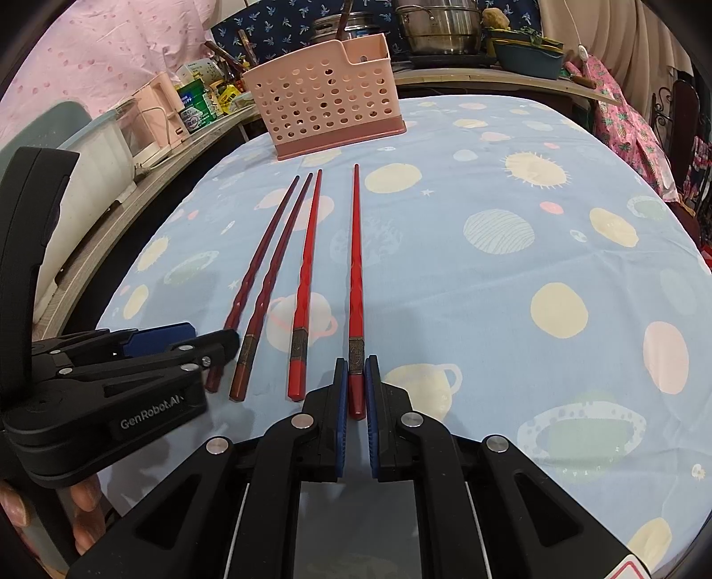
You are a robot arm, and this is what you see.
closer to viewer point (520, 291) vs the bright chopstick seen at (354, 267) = point (520, 291)
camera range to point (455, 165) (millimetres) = 225
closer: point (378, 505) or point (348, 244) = point (378, 505)
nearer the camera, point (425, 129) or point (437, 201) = point (437, 201)
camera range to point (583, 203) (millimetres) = 158
